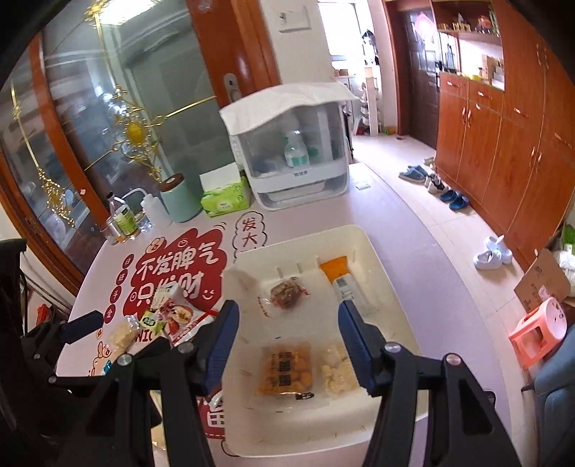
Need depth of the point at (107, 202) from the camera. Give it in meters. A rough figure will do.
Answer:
0.66 m
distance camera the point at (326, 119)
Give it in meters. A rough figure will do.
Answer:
0.43 m
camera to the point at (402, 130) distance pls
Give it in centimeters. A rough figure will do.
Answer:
252 cm
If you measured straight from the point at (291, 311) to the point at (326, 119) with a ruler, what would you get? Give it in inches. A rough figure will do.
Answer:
16 in
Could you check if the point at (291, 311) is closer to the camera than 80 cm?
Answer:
yes
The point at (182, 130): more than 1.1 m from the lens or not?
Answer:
no
